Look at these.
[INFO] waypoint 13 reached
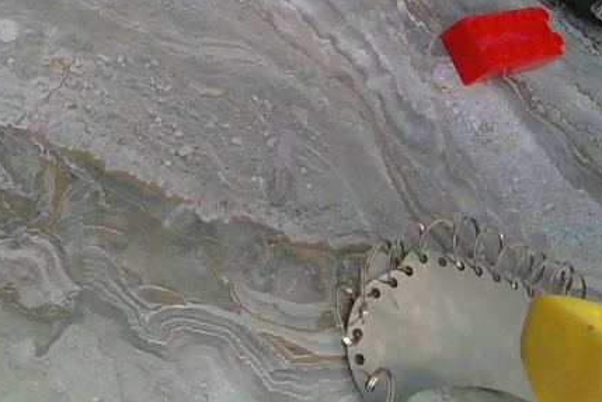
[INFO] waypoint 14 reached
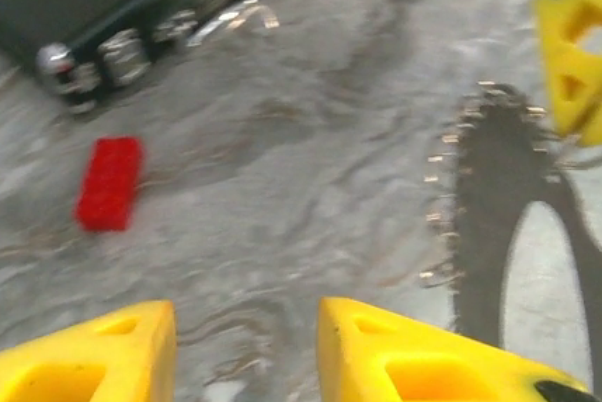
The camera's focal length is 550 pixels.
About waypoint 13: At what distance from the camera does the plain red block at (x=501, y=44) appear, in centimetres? About 28.6cm
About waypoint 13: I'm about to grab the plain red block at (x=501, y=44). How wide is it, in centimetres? About 3.4cm
